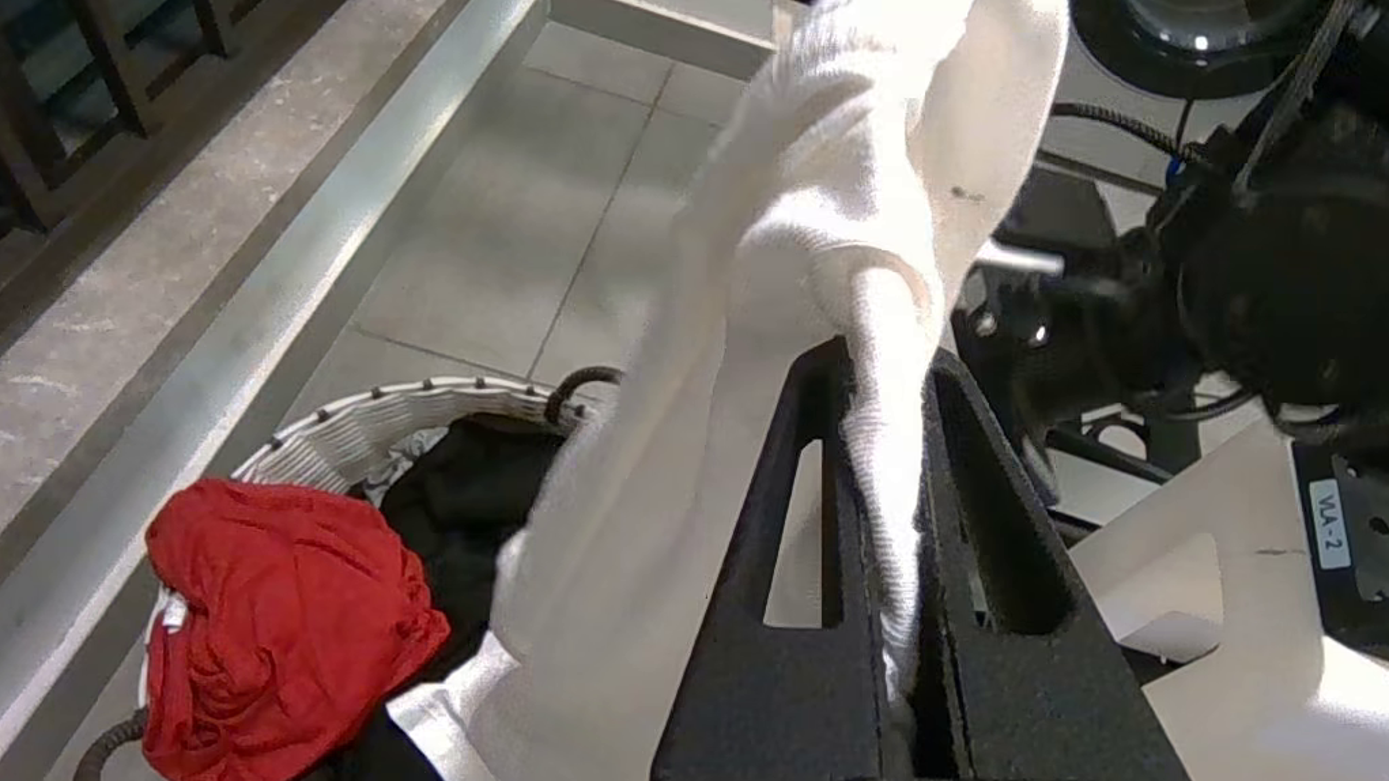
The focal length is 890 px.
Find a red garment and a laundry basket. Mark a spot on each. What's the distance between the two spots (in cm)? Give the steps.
Red garment: at (313, 627), depth ≈ 56.4 cm
Laundry basket: at (325, 451), depth ≈ 70.1 cm
Gap across the image ≈ 12.5 cm
Depth gap = 70.1 - 56.4 = 13.7 cm
Distance = sqrt(gap across the image^2 + depth gap^2) = sqrt(12.5^2 + 13.7^2) = 18.5 cm
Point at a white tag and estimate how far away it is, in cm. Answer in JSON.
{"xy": [1323, 491], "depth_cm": 36.4}
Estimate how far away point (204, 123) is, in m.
0.84
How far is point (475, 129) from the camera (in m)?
1.35
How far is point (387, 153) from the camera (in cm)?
111.7
